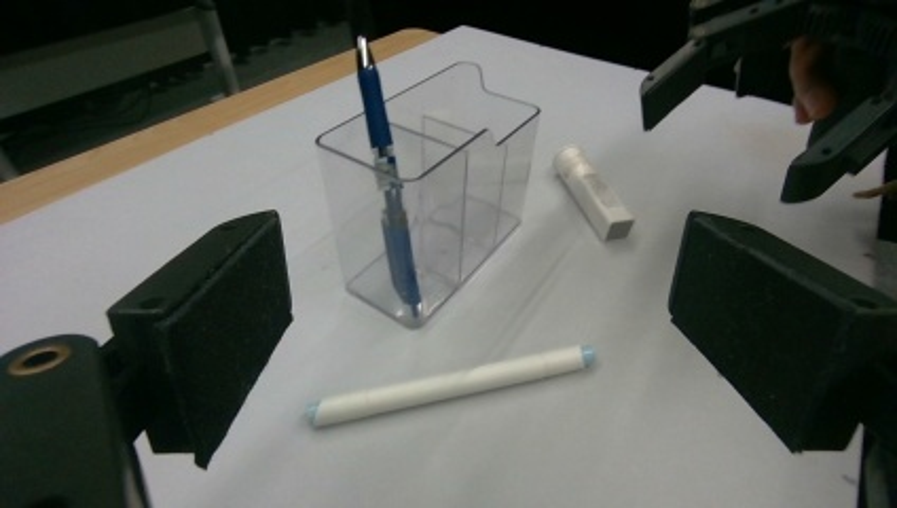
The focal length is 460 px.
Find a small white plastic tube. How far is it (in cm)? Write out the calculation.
Location: (360, 405)
Edges: (307, 415), (593, 354)
Size in the image = √((593 − 307)² + (415 − 354)²) = 292 px
Real size ≈ 14.7 cm
Depth = focal length × real size ÷ size in the image = 460 × 14.7 ÷ 292 = 23.2 cm
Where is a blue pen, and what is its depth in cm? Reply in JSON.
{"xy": [396, 238], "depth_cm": 22.2}
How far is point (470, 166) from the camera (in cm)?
22.9
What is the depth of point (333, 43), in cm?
242.0
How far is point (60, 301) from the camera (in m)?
0.275
